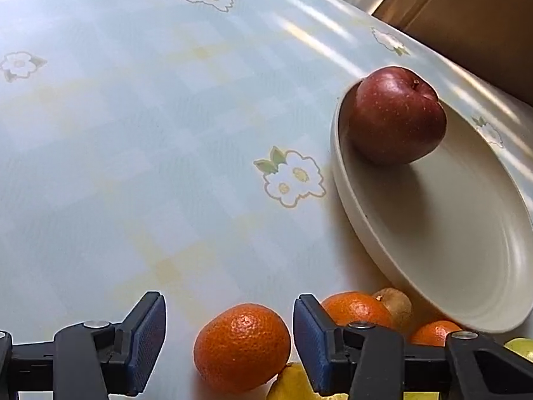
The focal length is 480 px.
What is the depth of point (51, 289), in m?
0.180
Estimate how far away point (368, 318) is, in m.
0.194
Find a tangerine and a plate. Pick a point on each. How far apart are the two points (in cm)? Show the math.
Tangerine: at (244, 345), depth ≈ 16.5 cm
Plate: at (445, 224), depth ≈ 30.8 cm
Gap across the image ≈ 15.0 cm
Depth gap = 30.8 - 16.5 = 14.3 cm
Straight-line distance = sqrt(gap across the image^2 + depth gap^2) = sqrt(15.0^2 + 14.3^2) = 20.7 cm
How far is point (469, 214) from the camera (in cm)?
32.8
